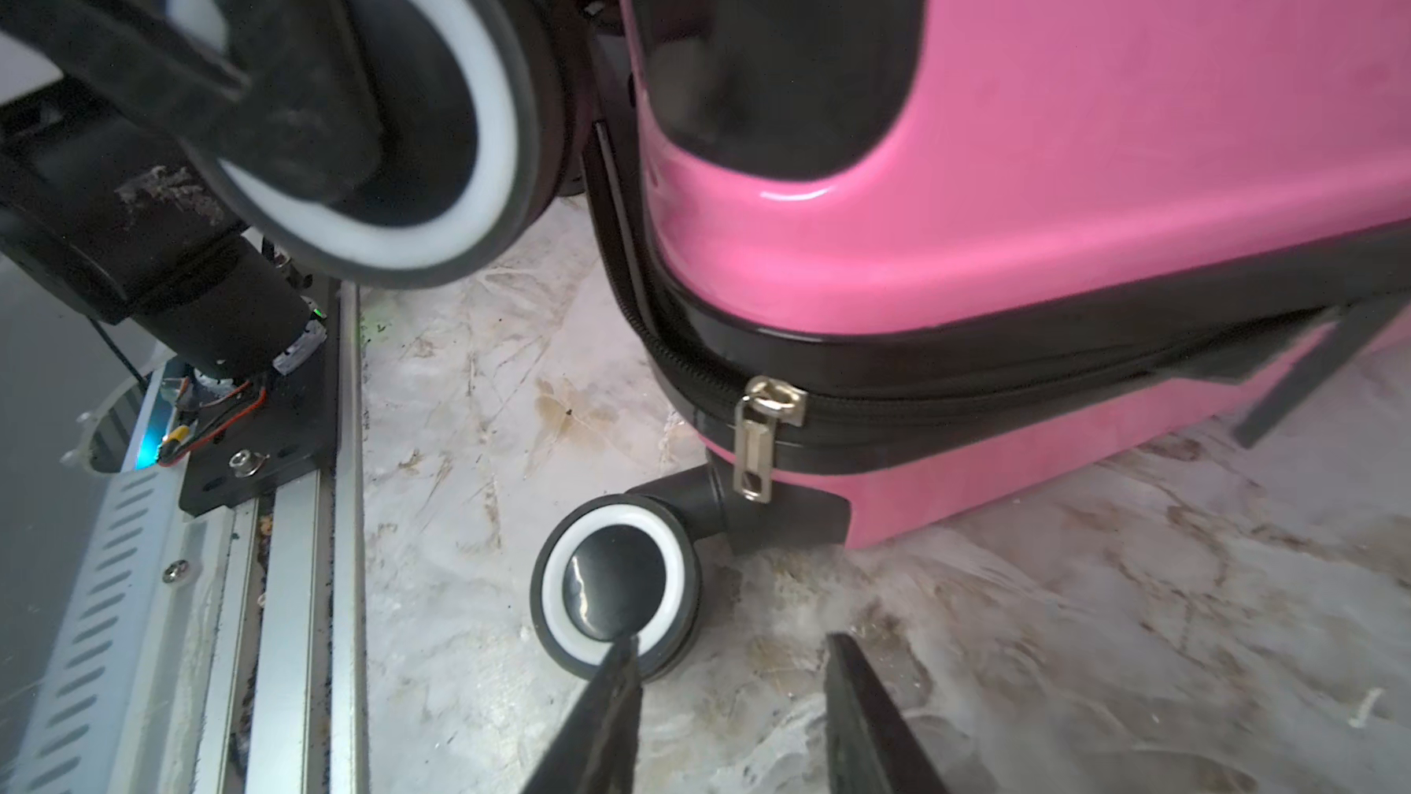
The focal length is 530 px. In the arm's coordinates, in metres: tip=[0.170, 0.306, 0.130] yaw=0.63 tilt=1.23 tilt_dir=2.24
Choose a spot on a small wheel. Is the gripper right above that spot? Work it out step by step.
Small wheel: pixel (614, 570)
Where the gripper would land: (770, 776)
Offset right in the image: about -0.046 m
Offset up in the image: about 0.044 m
Image right, in the arm's axes = (cos(yaw), sin(yaw)) = (cos(0.63), sin(0.63)) = (0.808, 0.589)
Image up, in the arm's axes = (-sin(yaw), cos(yaw)) = (-0.589, 0.808)
Move = offset right * image right + offset up * image up = -0.046 * (0.808, 0.589) + 0.044 * (-0.589, 0.808) = (-0.063, 0.008) m
Target = tip + move = (0.170, 0.306) + (-0.063, 0.008) = (0.107, 0.314) m
Distance to move = sqrt((-0.063)^2 + 0.008^2) = 0.064 m
Lined up (within 0.02 m)? 0.064 >= 0.02, so no
